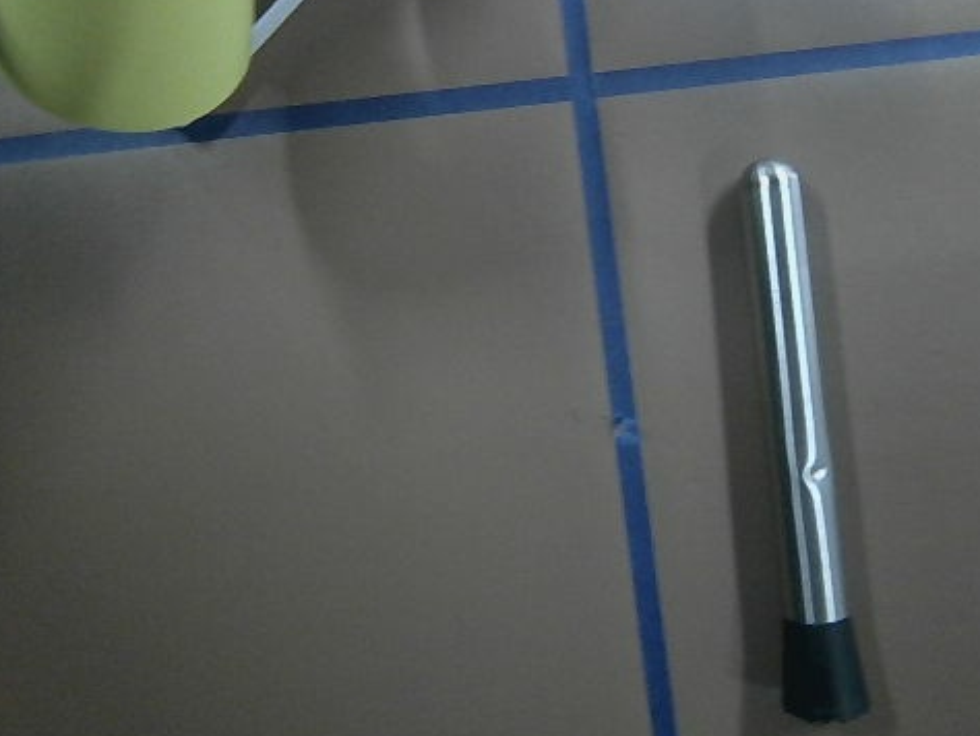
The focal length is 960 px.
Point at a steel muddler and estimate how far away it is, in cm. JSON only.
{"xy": [799, 460], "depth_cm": 35.7}
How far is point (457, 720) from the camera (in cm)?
36.7
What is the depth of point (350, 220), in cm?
36.6
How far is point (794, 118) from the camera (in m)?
0.376
